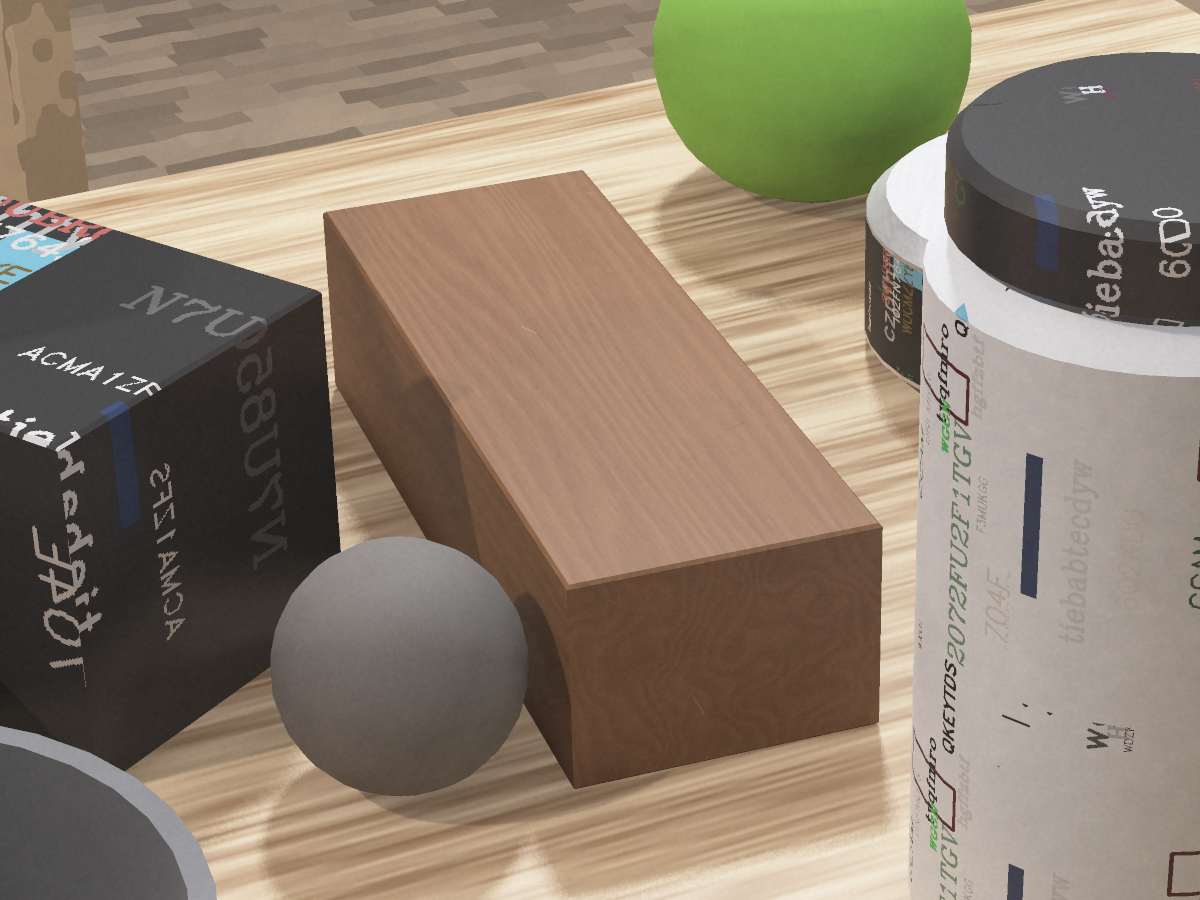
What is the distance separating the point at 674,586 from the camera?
1.749 ft

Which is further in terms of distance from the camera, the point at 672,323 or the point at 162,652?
the point at 672,323

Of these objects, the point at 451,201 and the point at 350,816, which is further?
the point at 451,201

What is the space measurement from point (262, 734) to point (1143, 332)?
19.7 centimetres

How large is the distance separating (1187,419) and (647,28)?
2.325 meters

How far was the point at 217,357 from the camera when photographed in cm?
54.5

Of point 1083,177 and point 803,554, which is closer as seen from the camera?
point 1083,177

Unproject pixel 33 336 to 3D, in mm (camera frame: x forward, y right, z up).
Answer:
(551, -95, 19)

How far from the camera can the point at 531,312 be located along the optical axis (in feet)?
2.011

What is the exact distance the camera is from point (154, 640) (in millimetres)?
550

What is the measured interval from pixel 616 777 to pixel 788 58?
0.215 meters

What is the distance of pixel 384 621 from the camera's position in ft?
1.711

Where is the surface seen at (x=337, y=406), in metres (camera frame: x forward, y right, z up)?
(0.667, -0.054, 0.009)

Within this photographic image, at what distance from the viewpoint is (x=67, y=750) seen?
14.44 inches

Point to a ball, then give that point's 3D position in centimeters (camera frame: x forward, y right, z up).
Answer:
(399, 666), at (52.0, -3.2, -3.4)

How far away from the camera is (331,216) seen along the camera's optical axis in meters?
0.653

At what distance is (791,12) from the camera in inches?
27.79

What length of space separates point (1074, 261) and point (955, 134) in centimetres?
3.2
